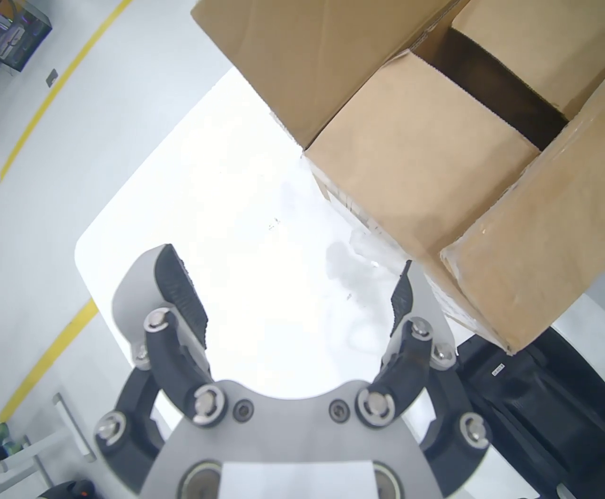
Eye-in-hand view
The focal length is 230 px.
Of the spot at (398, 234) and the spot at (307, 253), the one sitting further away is the spot at (307, 253).
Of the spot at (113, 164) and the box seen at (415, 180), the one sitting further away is the spot at (113, 164).
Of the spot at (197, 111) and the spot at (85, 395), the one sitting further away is the spot at (85, 395).
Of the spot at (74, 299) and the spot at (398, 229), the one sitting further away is the spot at (74, 299).
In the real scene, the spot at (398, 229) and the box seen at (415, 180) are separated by 0.041 m, point to point.
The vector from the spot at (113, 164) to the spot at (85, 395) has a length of 1.393 m.
